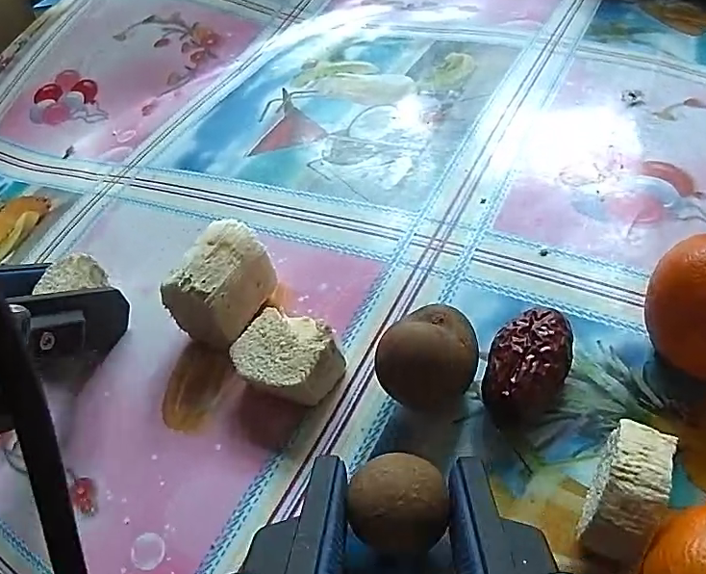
The camera's distance to pixel (340, 397) comes out to 15.1 cm.
The estimated depth of pixel (365, 20) from the camera is 30.4 cm.
Pixel (75, 468) is at a depth of 15.1 cm.
From the viewpoint of this photo, pixel (559, 307) is 15.5 cm away.
Seen from the camera, pixel (496, 291) lies at a depth of 16.3 cm.
The direct distance between pixel (340, 397) and pixel (496, 291) works out to 5.3 cm.
Pixel (75, 468) and pixel (365, 20) are 26.3 cm apart.
Pixel (398, 291) lies at roughly 17.0 cm from the camera.
